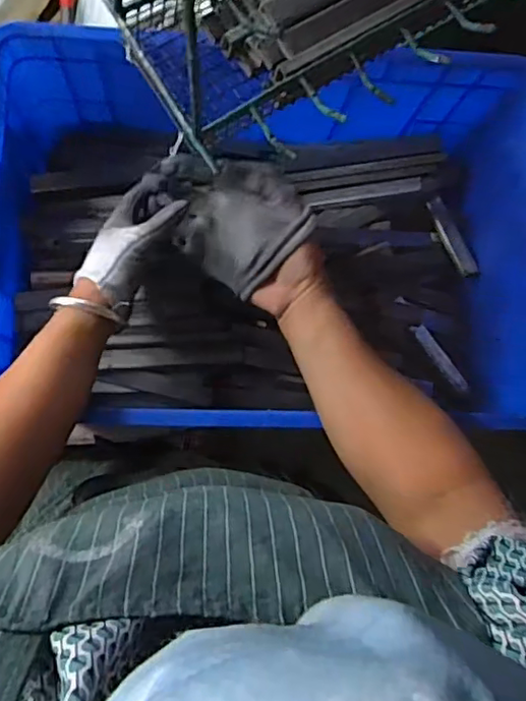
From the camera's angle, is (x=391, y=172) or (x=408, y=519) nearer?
(x=408, y=519)

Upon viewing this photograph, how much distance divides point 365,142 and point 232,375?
0.978 feet

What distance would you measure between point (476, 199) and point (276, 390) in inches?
12.18

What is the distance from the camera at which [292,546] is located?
31.2 centimetres

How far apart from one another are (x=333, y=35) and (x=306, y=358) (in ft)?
0.793

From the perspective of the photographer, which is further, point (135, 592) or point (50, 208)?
point (50, 208)

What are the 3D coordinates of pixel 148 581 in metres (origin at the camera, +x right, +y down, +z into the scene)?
(-0.053, 0.105, 0.285)

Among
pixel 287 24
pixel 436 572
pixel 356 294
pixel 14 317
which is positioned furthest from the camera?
pixel 356 294

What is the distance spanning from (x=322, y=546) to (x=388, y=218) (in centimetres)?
47.1

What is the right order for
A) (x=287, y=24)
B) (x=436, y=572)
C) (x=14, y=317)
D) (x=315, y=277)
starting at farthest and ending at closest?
1. (x=14, y=317)
2. (x=315, y=277)
3. (x=287, y=24)
4. (x=436, y=572)

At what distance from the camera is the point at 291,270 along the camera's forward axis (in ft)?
1.687

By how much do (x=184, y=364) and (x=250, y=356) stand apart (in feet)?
0.309

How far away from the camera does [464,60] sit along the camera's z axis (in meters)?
0.574

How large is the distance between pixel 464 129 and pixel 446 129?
0.019 m

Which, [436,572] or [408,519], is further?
[408,519]

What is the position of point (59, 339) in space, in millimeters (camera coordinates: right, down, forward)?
(-157, -9, 472)

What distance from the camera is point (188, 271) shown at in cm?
61.4

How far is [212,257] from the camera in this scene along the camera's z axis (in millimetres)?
551

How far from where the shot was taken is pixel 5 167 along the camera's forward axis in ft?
1.867

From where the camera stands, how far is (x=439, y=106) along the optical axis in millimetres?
647

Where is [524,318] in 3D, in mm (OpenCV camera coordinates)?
(249, -31, 599)

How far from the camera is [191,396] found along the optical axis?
24.13 inches

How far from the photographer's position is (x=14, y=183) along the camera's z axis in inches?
23.49
